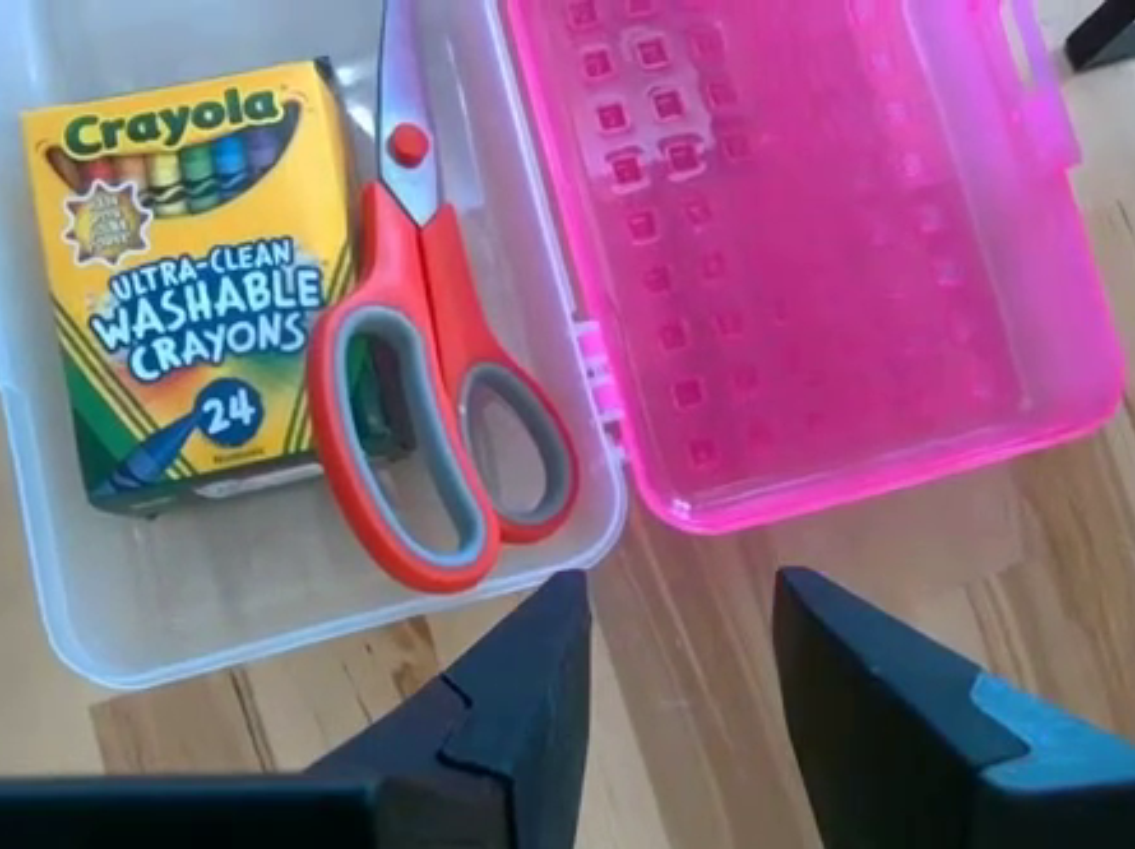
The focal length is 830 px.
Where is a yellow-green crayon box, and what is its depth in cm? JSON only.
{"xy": [187, 174], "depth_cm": 19.9}
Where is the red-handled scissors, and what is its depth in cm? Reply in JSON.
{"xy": [409, 307], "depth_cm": 19.7}
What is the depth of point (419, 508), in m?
0.219
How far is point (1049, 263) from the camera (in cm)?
22.5
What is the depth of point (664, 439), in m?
0.235
